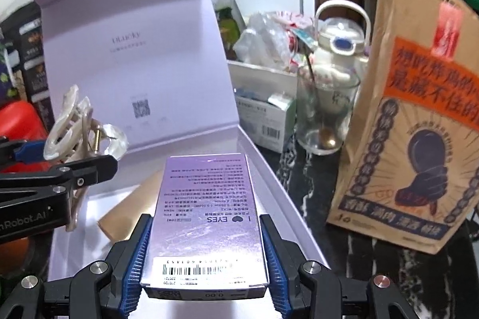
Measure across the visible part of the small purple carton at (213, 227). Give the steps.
Physical size ≈ 4.8 cm
Edge pixels: (151, 230), (259, 225)
Size in the image = √((259 − 151)² + (230 − 225)²) = 108 px
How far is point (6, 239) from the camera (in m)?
0.080
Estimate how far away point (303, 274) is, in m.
0.073
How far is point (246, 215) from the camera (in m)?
0.110
